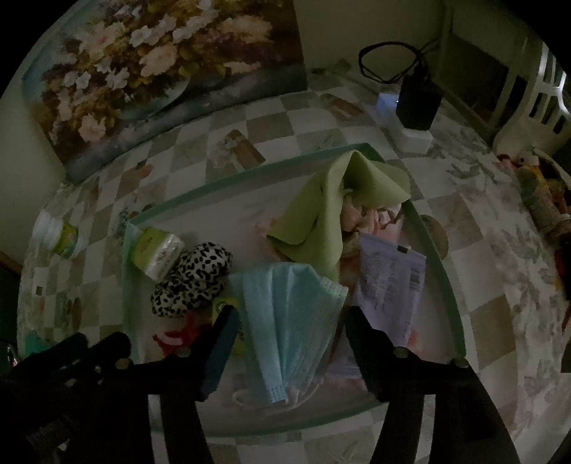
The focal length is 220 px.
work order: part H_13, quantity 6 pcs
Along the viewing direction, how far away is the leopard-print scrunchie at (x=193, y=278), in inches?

approx. 6.2 inches

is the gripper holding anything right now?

it doesn't seem to be gripping anything, its fingers are open over the tray.

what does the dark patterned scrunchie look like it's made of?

it looks like gathered fabric.

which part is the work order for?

H_13

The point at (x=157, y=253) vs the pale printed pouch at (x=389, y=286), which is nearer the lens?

the pale printed pouch

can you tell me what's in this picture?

a green-rimmed tray holding a patterned scrunchie, some crumpled fabric or plastic pieces and other small items sits on a patterned surface, with black gripper fingers reaching in from the bottom.

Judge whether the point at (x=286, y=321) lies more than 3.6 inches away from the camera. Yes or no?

yes

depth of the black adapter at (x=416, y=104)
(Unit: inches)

approx. 7.3 inches

